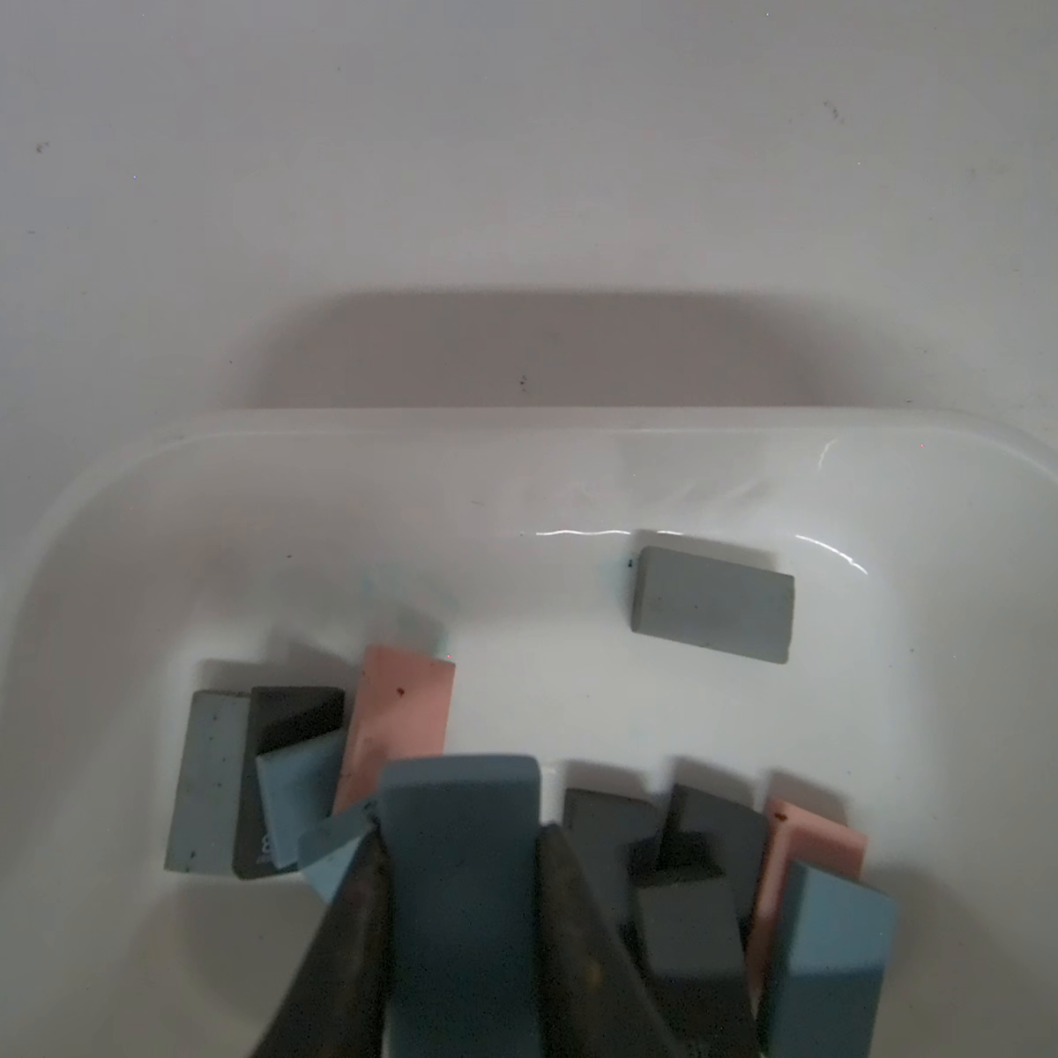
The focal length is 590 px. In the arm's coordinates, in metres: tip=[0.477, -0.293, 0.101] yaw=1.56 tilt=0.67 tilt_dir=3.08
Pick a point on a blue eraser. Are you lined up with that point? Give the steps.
Blue eraser: at (460, 914)
Where the gripper would land if lowered vertically: (455, 853)
Gap right in the image ~ 0.000 m
Gap up in the image ~ -0.003 m
Image right, in the arm's axes = (cos(yaw), sin(yaw)) = (cos(1.56), sin(1.56)) = (0.011, 1.000)
Image up, in the arm's axes = (-sin(yaw), cos(yaw)) = (-1.000, 0.011)
Move = gap right * image right + gap up * image up = 0.000 * (0.011, 1.000) + (-0.003) * (-1.000, 0.011) = (0.003, 0.000) m
Goal = tip + move = (0.477, -0.293) + (0.003, 0.000) = (0.480, -0.293) m
Length of the move = sqrt(0.003**2 + 0.000**2) = 0.003 m
Lined up (within 0.02 m)? 0.003 < 0.02, so yes
